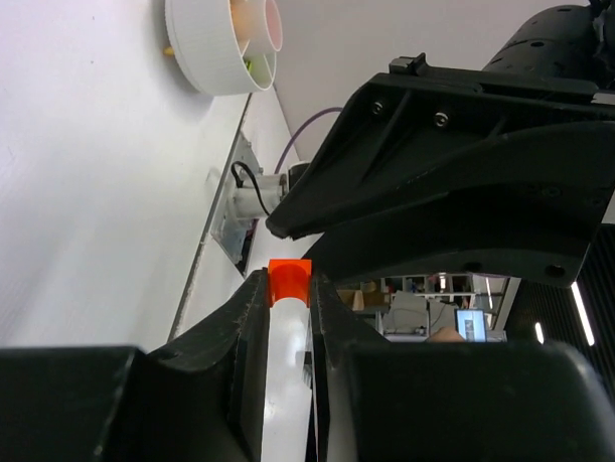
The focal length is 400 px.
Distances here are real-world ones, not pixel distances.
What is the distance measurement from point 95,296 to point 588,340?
3.72 meters

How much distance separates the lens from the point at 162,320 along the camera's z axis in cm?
43.0

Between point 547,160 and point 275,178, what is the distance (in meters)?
0.49

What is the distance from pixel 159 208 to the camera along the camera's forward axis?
0.44 metres

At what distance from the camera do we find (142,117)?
415 millimetres

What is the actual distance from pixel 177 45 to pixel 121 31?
0.221 ft

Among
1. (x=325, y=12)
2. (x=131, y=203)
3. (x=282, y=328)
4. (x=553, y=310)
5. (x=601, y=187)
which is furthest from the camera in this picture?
(x=553, y=310)

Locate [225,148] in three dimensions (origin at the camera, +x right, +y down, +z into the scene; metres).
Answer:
(-0.124, -0.126, 0.602)

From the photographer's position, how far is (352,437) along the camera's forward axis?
3.2 centimetres

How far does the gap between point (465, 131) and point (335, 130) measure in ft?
0.17

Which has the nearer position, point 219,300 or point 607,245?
point 219,300

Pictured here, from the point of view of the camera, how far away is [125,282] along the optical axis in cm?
37.8

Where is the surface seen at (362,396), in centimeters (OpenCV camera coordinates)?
(0.4, 1.3, 3.1)

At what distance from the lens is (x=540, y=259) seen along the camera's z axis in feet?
0.55

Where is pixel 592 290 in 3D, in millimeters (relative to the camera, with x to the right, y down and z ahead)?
(2275, 474, 3118)

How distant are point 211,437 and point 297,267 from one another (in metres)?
0.09

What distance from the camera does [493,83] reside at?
0.507 ft

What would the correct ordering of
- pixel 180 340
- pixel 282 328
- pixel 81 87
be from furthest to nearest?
1. pixel 282 328
2. pixel 81 87
3. pixel 180 340

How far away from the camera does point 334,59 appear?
2.429 feet

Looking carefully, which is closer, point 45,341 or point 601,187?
point 601,187

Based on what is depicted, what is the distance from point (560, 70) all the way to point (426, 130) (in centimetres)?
7.6

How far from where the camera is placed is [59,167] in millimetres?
312

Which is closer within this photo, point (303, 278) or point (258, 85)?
point (303, 278)
